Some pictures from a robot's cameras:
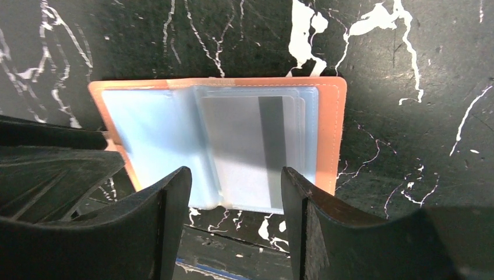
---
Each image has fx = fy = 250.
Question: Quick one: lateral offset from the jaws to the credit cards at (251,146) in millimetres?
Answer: right: 10

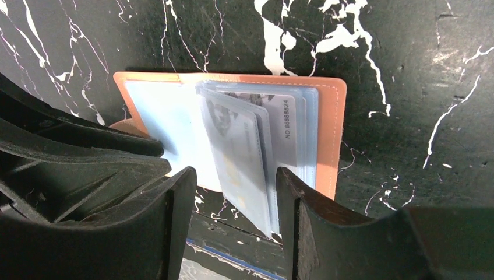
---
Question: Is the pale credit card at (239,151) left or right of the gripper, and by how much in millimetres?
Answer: right: 3

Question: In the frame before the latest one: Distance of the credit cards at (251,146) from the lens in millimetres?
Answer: 156

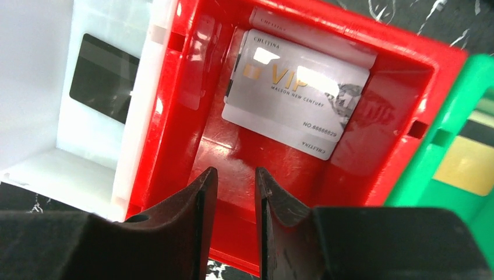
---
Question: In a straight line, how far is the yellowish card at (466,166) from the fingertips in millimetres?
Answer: 171

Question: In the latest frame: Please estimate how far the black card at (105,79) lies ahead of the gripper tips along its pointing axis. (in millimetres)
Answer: 85

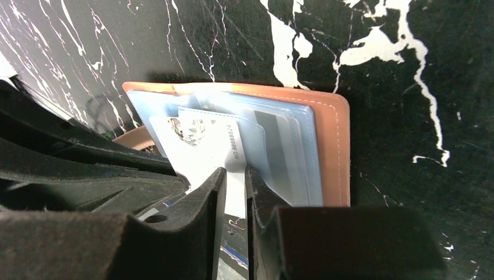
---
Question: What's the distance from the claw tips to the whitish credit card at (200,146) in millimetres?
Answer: 26

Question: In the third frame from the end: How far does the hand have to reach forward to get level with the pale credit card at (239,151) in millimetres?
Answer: 17

